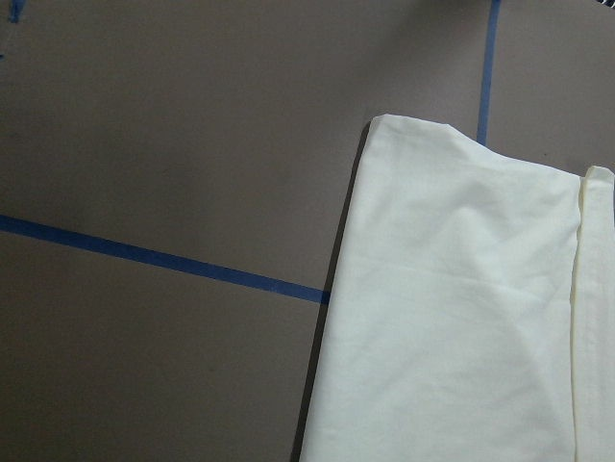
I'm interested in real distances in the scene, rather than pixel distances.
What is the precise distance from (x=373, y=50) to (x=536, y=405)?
0.34 meters

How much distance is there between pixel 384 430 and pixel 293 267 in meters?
0.14

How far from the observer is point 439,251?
0.38m

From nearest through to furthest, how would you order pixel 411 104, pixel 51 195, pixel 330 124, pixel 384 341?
pixel 51 195
pixel 384 341
pixel 330 124
pixel 411 104

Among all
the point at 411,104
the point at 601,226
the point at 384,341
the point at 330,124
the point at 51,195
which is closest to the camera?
the point at 51,195

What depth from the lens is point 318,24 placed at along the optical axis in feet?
1.29

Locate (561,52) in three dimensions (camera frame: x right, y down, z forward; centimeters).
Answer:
(27.0, -19.2, 47.3)

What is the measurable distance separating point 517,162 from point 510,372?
19.3 centimetres

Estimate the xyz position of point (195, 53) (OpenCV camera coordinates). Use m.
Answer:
(-0.090, -0.144, 0.357)

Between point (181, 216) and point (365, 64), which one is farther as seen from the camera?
point (365, 64)

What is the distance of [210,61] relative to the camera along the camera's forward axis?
1.177ft

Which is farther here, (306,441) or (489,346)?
(489,346)

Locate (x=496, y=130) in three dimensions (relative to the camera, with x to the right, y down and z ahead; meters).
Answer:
(0.180, -0.099, 0.427)

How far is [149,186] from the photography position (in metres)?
0.33

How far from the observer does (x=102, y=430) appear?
0.28 meters

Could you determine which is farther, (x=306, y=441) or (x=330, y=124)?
(x=330, y=124)

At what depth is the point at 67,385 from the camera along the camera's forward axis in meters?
0.28

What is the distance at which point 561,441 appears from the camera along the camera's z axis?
1.217ft

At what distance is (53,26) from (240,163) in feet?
0.56

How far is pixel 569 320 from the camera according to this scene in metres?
0.40

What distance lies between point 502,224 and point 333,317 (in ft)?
0.60

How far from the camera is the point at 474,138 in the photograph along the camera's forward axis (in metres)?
0.42

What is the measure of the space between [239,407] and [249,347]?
0.04 metres
